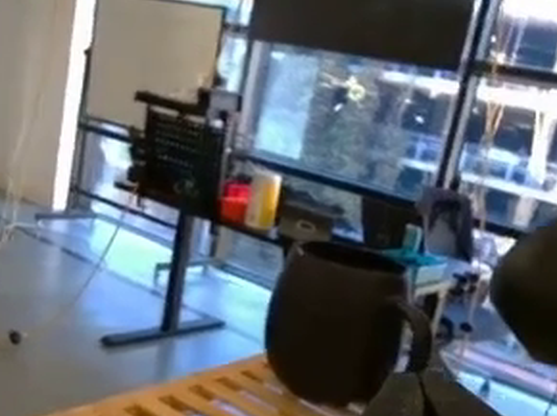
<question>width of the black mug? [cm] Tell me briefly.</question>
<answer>Probably around 11.9 centimeters.</answer>
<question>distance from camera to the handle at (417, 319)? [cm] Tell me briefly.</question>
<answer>Maybe 42.4 centimeters.</answer>
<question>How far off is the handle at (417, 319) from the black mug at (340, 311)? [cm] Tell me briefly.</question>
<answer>Straight line: 5.4 centimeters.</answer>
